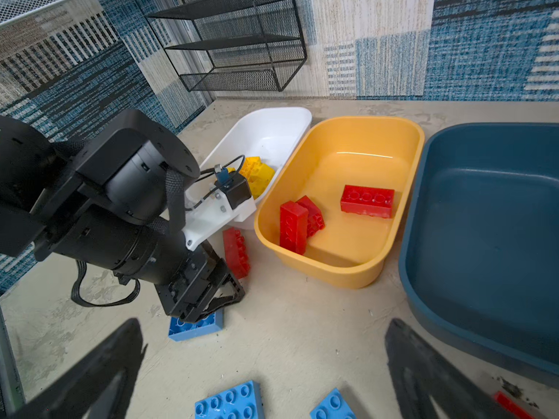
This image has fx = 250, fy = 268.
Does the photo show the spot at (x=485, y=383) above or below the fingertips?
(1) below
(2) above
1

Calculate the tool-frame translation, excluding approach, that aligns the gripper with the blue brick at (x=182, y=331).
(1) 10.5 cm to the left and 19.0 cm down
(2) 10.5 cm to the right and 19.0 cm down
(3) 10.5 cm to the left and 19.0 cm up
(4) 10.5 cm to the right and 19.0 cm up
1

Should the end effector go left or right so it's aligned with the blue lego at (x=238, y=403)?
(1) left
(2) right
1

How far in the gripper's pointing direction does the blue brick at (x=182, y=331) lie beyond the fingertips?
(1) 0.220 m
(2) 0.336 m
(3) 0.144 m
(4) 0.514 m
3

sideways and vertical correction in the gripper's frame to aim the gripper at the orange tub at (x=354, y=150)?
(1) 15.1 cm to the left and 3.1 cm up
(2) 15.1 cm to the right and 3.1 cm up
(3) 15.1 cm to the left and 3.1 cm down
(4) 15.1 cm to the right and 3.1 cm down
4

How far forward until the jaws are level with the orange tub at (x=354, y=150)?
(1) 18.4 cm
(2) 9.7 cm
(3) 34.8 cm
3

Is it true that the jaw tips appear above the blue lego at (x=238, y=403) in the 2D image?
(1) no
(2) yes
2

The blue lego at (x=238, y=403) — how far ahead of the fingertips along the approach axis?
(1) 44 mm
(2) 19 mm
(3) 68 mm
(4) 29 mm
3

